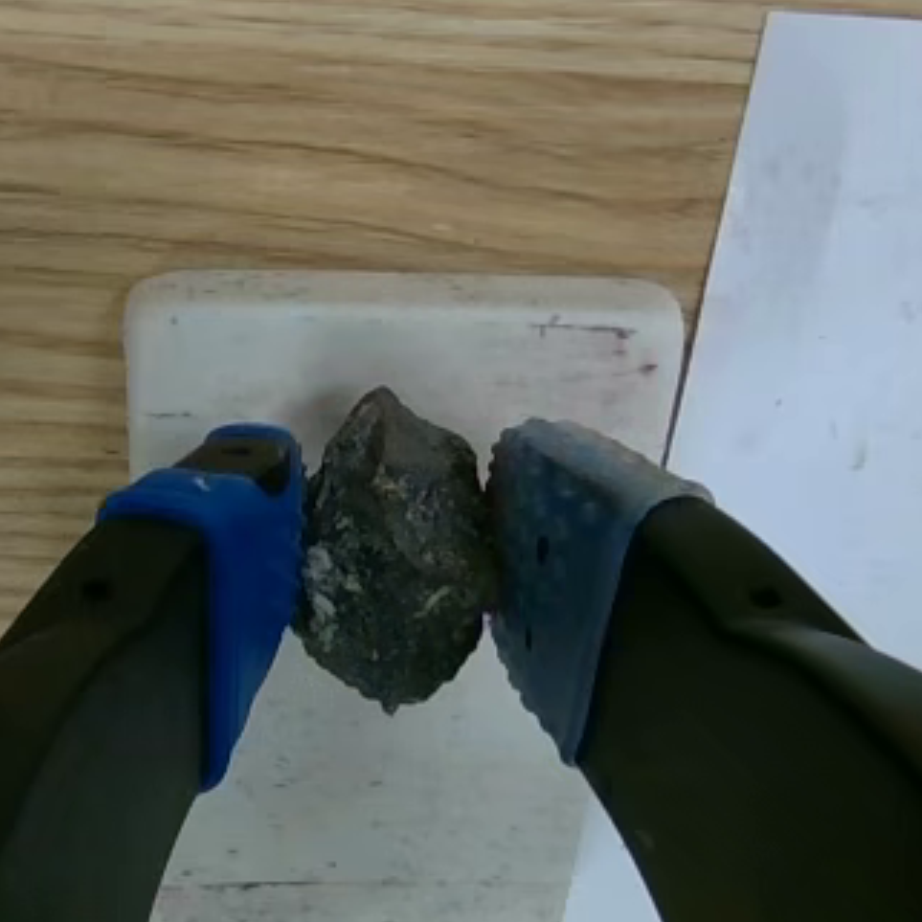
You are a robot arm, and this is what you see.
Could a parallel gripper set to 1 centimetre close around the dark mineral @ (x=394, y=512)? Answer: no
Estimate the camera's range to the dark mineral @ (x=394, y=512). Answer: 12.7 centimetres
